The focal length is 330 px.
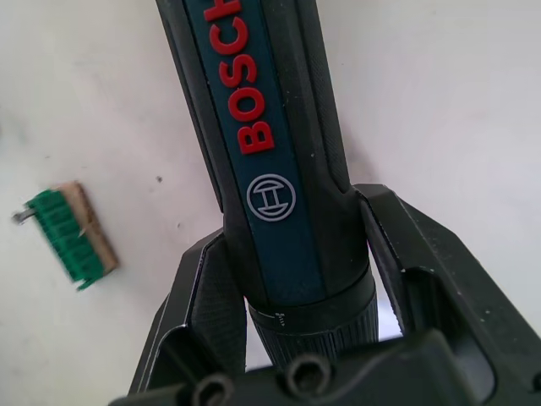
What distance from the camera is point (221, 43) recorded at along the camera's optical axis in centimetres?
6.6

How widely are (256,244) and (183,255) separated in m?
0.018

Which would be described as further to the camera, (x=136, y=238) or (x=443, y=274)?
(x=136, y=238)

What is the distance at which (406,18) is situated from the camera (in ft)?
0.310

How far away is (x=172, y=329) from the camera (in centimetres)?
6.2

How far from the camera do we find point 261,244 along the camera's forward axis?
7.8cm

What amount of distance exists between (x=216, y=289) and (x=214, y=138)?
0.111ft

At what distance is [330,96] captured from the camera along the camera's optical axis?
0.072 m

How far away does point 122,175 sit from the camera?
5.41 inches

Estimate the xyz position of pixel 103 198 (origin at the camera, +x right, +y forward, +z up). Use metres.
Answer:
(-0.073, 0.144, 0.001)

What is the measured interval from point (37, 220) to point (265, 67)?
0.141m

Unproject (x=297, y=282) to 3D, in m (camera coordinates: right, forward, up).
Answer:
(0.006, 0.080, -0.019)

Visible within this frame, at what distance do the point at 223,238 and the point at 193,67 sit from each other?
42 mm

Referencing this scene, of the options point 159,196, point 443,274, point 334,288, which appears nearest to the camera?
point 443,274

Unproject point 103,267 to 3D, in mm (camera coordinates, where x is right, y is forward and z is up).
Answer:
(-79, 155, -31)

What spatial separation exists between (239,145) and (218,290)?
33mm

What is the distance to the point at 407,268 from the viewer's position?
0.060 metres

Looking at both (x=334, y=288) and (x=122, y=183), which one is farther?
(x=122, y=183)

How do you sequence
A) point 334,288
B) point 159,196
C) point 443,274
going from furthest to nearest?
point 159,196 > point 334,288 > point 443,274

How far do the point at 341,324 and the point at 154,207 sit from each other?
0.090 m

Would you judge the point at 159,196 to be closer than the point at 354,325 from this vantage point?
No

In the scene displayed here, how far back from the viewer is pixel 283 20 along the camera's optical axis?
65 mm

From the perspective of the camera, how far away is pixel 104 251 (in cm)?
15.2
